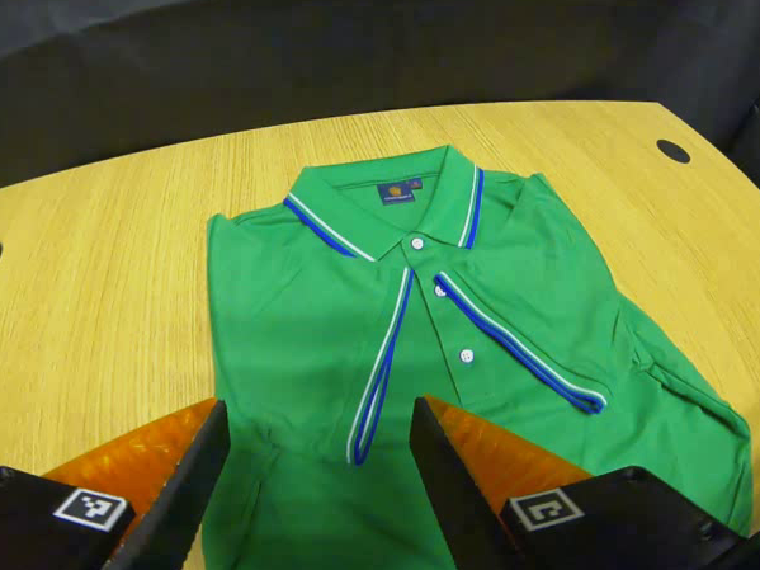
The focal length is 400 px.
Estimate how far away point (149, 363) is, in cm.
24.4
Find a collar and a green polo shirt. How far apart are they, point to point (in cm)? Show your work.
Collar: pixel (358, 235), depth ≈ 30.0 cm
Green polo shirt: pixel (409, 286), depth ≈ 26.4 cm
Offset in the image plane ≈ 5.0 cm
Depth offset = 30.0 − 26.4 = 3.6 cm
Total distance = √(offset in the image plane² + depth offset²) = √(5.0² + 3.6²) = 6.2 cm
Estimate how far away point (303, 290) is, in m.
0.27
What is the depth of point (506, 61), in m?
0.39
